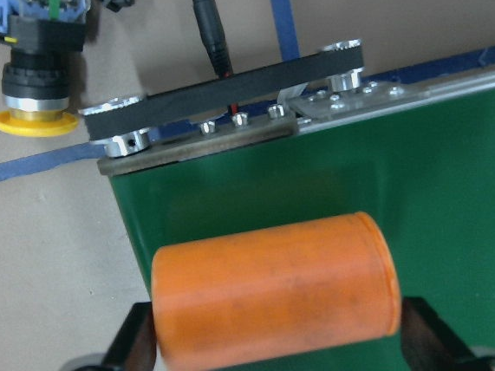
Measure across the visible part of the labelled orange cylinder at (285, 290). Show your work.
Actual span ≈ 8.4 cm
Endpoints: (154, 314), (395, 270)
Span in the image = √((395 - 154)² + (314 - 270)²) = 245 px
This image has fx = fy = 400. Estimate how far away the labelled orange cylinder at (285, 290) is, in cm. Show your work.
Depth = focal length × actual span / span in the image = 400 × 8.4 / 245 = 13.7 cm
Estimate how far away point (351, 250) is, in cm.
14.2
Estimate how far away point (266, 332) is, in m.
0.14
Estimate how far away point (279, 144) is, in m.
0.16
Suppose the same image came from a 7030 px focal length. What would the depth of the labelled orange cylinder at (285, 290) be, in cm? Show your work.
Depth = focal length × actual span / span in the image = 7030 × 8.4 / 245 = 241.0 cm
